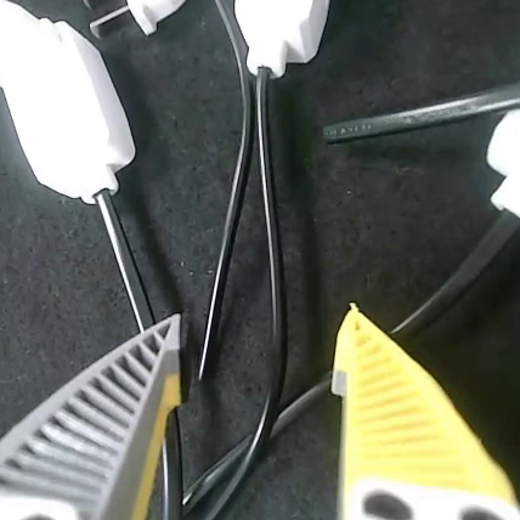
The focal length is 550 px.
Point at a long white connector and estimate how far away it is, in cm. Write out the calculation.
Pixel: (73, 131)
Endpoints: (2, 88), (81, 36)
Span in pixels = sqrt((81 - 2)**2 + (88 - 36)**2) = 95 px
Real span ~ 2.9 cm
Distance = focal length * real span / span in pixels = 550 * 2.9 / 95 = 16.8 cm
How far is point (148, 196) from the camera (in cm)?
17.3
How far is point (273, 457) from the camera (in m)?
0.14
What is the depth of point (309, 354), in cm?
14.5
